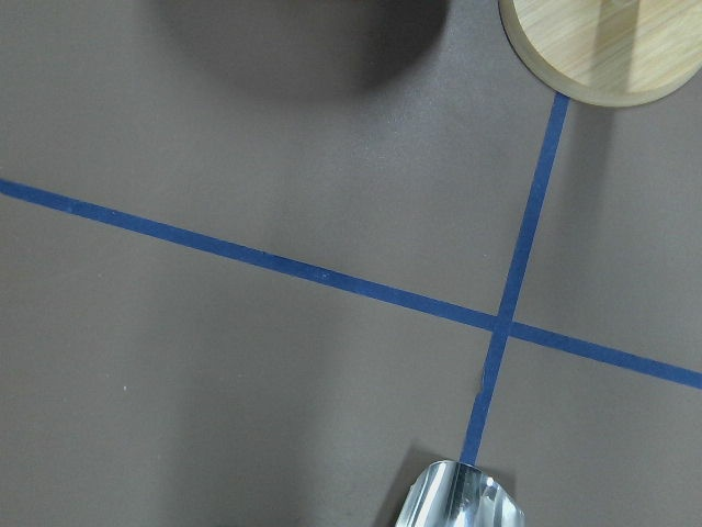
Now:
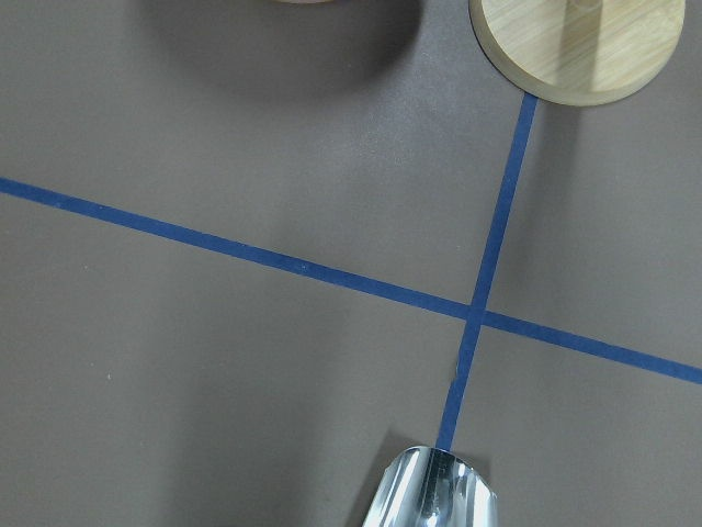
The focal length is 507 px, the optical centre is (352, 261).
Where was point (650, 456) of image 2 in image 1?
[682, 472]
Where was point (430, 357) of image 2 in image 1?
[455, 369]
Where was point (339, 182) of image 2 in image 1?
[361, 187]
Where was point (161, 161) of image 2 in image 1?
[176, 165]
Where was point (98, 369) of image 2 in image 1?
[112, 380]
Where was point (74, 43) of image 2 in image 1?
[83, 39]
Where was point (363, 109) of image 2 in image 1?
[386, 109]
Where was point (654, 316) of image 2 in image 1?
[688, 328]
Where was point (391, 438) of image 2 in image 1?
[414, 453]
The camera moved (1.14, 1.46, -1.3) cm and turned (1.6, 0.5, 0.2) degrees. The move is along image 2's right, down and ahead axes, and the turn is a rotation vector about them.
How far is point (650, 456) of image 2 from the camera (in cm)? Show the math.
In image 1: (682, 472)
Lens distortion: small
With the camera's turn undone = (682, 472) rotated by (-1.6, -0.5, -0.2) degrees = (680, 486)
Shift in x = 680 - 650 = 30 px
Pixels from centre = 680 - 352 = 328 px
Depth = (focal length * move right - pixels from centre * move ahead) / shift = (507 * 1.14 - 328 * (-1.3)) / 30 = (577.98 - (-426.4)) / 30 = 1004.38 / 30 = 33.5 cm
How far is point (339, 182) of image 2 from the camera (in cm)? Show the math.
In image 1: (361, 187)
Lens distortion: small
With the camera's turn undone = (361, 187) rotated by (-1.6, -0.5, -0.2) degrees = (356, 201)
Shift in y = 201 - 182 = 19 px
Pixels from centre = 201 - 261 = -60 px
Depth = (focal length * move down - pixels from centre * move ahead) / shift = (507 * 1.46 - (-60) * (-1.3)) / 19 = (740.22 - 78) / 19 = 662.22 / 19 = 34.9 cm
